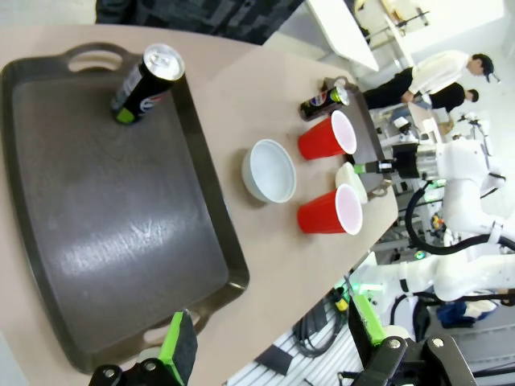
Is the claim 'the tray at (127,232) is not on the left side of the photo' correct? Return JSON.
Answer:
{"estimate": "no"}
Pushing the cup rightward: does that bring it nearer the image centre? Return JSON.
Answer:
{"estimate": "no"}
